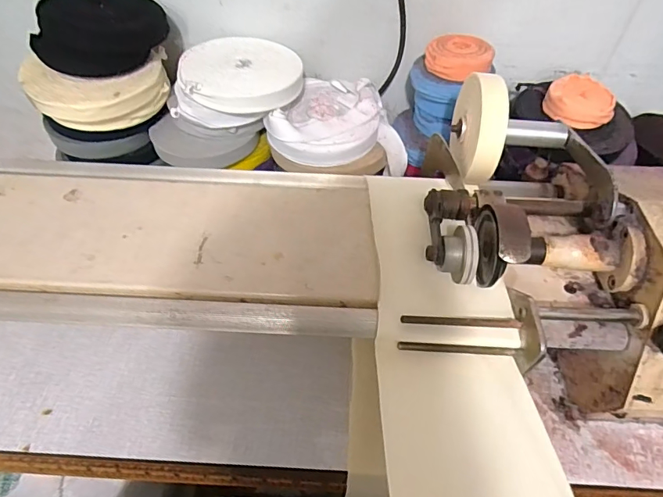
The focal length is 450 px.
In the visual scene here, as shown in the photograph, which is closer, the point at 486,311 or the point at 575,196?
the point at 486,311

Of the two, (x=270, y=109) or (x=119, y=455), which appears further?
(x=270, y=109)

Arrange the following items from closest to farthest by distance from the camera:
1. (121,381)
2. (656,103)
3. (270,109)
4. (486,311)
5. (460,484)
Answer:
(460,484) < (486,311) < (121,381) < (270,109) < (656,103)

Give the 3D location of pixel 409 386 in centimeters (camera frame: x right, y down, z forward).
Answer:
(5.6, 9.8, 32.1)

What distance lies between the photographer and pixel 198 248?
38.3cm

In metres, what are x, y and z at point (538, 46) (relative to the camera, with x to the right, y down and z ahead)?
(0.261, -0.255, 0.568)

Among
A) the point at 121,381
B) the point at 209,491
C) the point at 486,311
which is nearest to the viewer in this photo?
the point at 486,311

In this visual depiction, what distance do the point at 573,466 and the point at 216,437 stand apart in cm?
30.9

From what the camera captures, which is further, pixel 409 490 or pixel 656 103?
pixel 656 103

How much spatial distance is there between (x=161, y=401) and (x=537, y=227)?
1.241 ft

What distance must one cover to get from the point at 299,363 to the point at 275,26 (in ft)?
1.360

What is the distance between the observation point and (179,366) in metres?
0.432

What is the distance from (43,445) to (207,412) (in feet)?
0.447

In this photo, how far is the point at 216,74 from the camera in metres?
0.503

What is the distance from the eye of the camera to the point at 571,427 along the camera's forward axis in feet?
1.336

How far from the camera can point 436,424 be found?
0.296 meters

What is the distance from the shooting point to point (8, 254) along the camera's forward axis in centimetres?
36.8

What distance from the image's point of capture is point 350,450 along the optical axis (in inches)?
15.22

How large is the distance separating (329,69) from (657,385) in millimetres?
494

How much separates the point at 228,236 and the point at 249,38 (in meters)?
0.306

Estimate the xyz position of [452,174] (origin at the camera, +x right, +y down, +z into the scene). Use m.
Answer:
(0.115, -0.070, 0.428)

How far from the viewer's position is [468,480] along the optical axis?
26.4 centimetres

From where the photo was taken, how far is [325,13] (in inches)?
21.96
